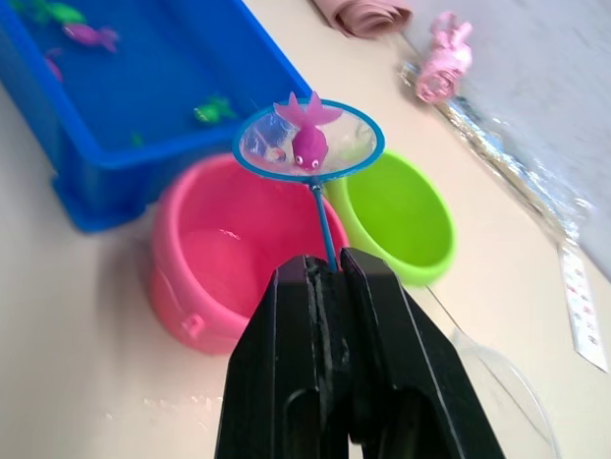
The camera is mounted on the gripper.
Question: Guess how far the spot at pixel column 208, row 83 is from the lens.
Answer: approx. 14.2 inches

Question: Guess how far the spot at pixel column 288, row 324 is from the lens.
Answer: approx. 2.5 inches

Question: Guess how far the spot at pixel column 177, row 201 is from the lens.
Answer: approx. 7.9 inches

